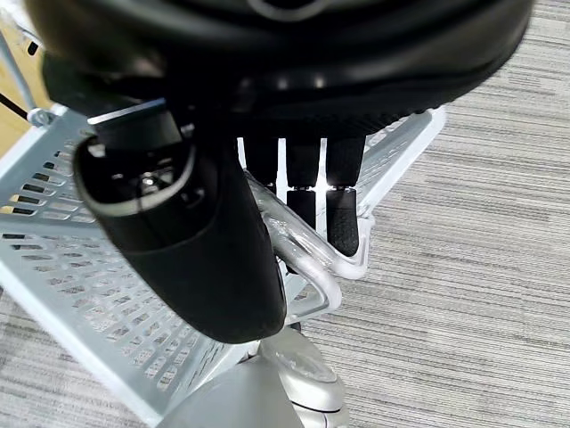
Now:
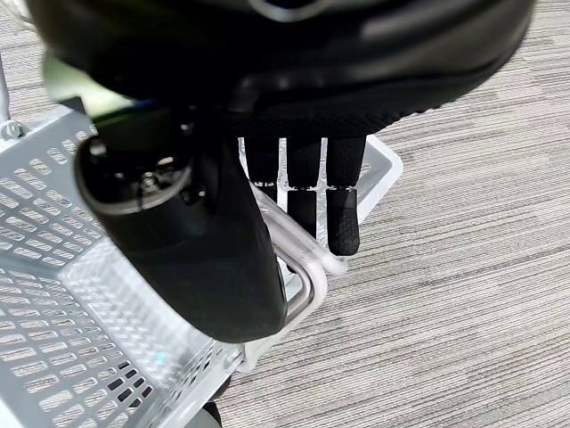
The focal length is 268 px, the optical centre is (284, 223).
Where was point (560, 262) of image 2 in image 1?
out of view
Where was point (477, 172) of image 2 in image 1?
out of view
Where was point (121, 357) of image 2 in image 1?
hidden
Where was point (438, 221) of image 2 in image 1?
[554, 287]
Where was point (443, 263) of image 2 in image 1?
[546, 327]
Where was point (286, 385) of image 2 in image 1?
[360, 365]
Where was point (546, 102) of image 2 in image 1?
out of view
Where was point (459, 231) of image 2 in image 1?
out of view
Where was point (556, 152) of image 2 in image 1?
out of view
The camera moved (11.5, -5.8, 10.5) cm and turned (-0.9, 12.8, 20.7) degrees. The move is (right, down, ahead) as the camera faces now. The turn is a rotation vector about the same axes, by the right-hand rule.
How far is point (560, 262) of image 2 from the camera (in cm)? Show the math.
Match in image 1: out of view, so can't triangulate
Estimated depth ≈ 55.5 cm
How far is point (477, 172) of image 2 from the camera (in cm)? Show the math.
Match in image 1: out of view, so can't triangulate
Estimated depth ≈ 60.7 cm
